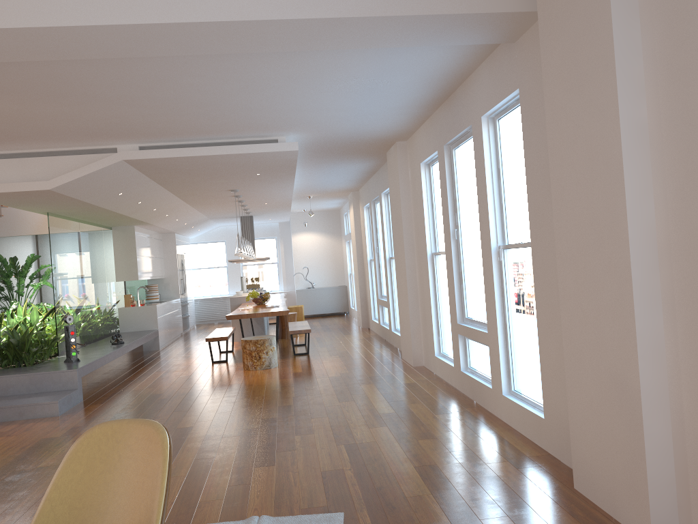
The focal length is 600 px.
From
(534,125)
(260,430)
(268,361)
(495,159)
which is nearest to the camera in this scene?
(534,125)

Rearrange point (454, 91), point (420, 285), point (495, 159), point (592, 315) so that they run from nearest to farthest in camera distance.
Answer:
point (592, 315), point (495, 159), point (454, 91), point (420, 285)

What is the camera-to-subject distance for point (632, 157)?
2.56m

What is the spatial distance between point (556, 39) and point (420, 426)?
2.92 metres

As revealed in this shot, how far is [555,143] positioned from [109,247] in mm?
9158

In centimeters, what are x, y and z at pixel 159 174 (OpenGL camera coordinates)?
(-226, 104, -721)

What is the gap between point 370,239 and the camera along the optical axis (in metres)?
11.4

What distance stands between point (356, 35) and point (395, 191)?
4030 millimetres

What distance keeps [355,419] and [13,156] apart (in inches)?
174

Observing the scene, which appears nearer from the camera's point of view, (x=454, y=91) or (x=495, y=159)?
(x=495, y=159)

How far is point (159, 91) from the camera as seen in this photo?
460 centimetres

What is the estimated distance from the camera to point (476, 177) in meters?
4.84

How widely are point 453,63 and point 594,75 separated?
6.14 ft

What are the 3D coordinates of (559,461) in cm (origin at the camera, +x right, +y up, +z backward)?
(128, -121, -367)

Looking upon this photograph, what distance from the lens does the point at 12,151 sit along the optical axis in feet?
20.3

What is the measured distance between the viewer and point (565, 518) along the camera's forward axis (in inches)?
114

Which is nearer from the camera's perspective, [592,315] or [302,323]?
[592,315]

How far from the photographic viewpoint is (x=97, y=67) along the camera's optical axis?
3.98 metres

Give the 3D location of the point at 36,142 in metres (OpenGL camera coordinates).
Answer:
(-3.07, 1.17, -5.93)

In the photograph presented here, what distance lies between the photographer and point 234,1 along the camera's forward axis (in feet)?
10.5

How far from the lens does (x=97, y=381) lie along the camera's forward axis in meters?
7.98

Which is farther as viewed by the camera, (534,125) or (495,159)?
(495,159)

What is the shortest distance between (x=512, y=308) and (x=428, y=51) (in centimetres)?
194
